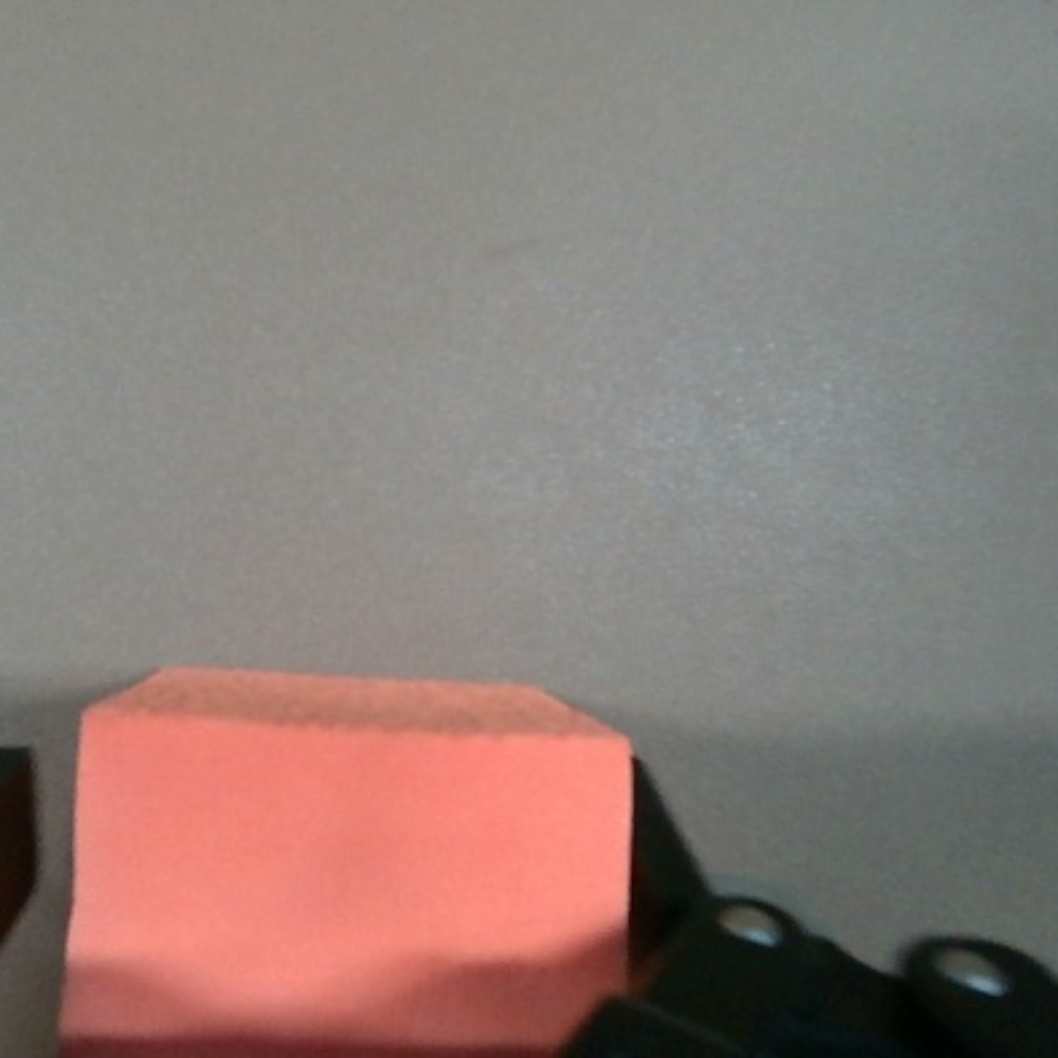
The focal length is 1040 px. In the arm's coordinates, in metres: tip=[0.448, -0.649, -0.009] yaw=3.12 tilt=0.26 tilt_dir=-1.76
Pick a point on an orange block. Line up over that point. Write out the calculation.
Orange block: pixel (337, 868)
Spot straight below the gripper: (313, 818)
Offset right in the image: about 0.004 m
Offset up in the image: about 0.004 m
Image right, in the arm's axes = (cos(yaw), sin(yaw)) = (cos(3.12), sin(3.12)) = (-1.000, 0.022)
Image up, in the arm's axes = (-sin(yaw), cos(yaw)) = (-0.022, -1.000)
Move = offset right * image right + offset up * image up = 0.004 * (-1.000, 0.022) + 0.004 * (-0.022, -1.000) = (-0.004, -0.004) m
Goal = tip + move = (0.448, -0.649) + (-0.004, -0.004) = (0.444, -0.653) m
Length of the move = sqrt((-0.004)^2 + (-0.004)^2) = 0.006 m
Lined up before moving (within 0.02 m)? 0.006 < 0.02, so yes
